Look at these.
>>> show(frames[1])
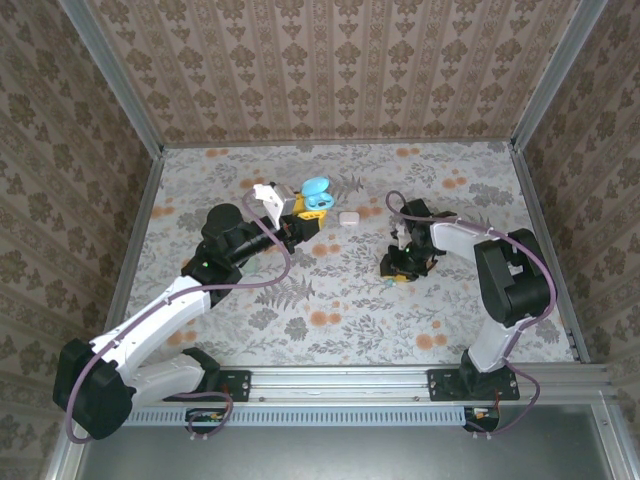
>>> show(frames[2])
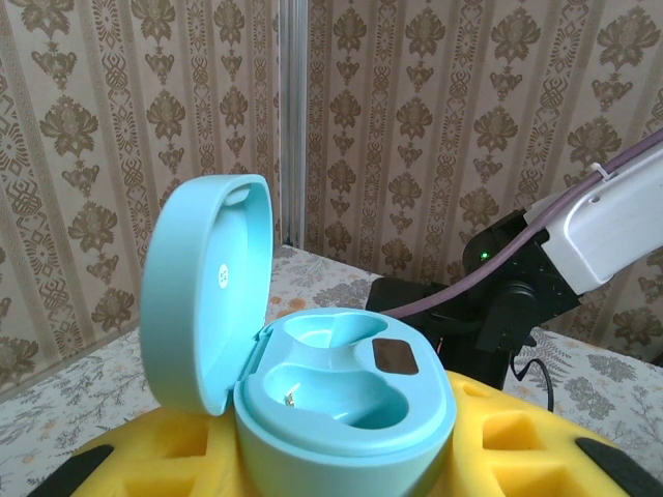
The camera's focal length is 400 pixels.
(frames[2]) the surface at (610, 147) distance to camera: 57.9 centimeters.
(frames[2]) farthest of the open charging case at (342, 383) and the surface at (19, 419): The surface at (19, 419).
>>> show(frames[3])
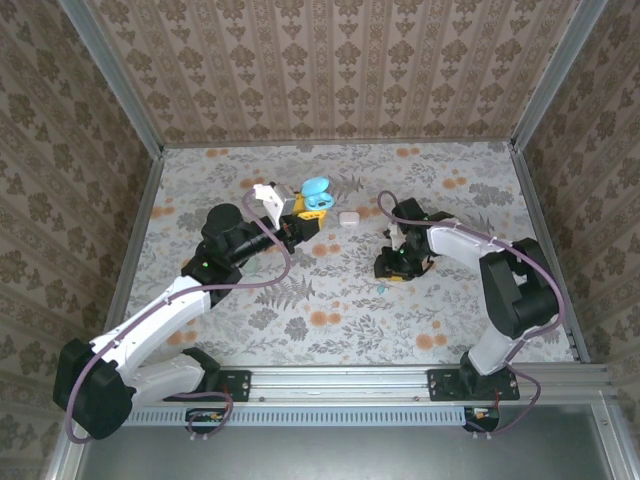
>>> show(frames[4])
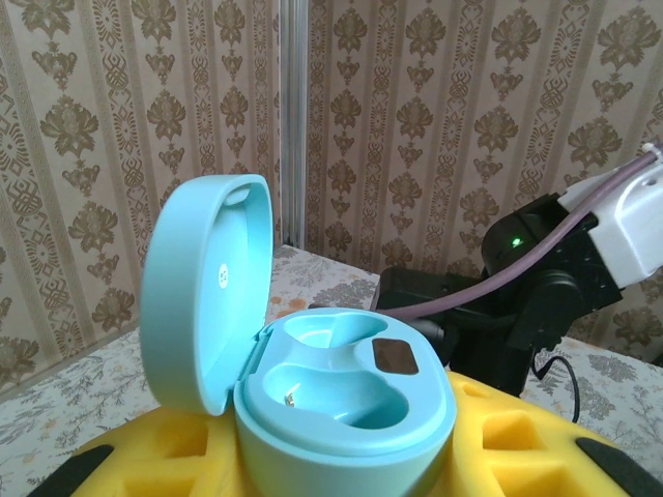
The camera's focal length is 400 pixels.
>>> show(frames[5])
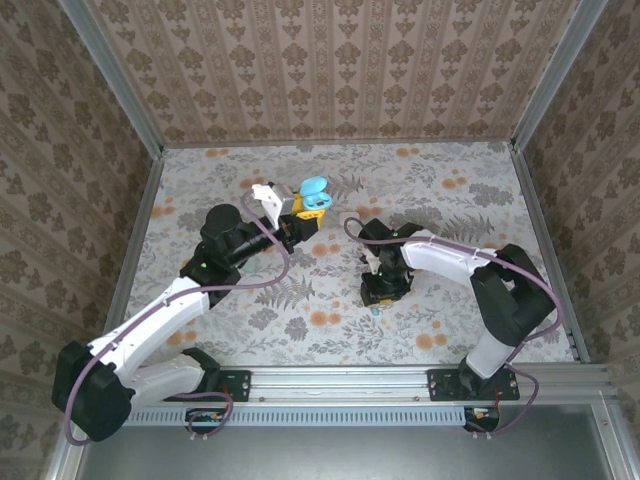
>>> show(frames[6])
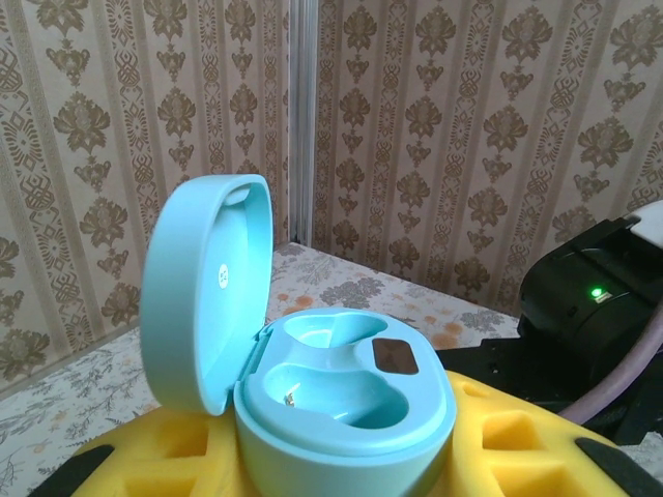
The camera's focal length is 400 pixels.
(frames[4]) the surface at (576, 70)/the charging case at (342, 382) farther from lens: The surface at (576, 70).
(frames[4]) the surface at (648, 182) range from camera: 23.6 centimeters.
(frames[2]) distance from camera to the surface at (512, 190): 66.9 centimeters.
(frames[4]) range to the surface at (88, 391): 49.4 centimeters.
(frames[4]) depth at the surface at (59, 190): 50.6 centimeters.
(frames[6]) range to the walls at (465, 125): 67.8 centimeters.
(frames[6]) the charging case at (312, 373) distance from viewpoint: 7.9 centimeters.
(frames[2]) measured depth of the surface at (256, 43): 71.8 centimeters.
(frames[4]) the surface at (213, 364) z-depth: 7.7 centimeters.
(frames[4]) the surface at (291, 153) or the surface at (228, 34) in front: The surface at (228, 34).
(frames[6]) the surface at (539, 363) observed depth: 22.3 centimeters.
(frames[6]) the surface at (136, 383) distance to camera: 50.7 centimeters.
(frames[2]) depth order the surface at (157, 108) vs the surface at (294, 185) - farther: The surface at (294, 185).
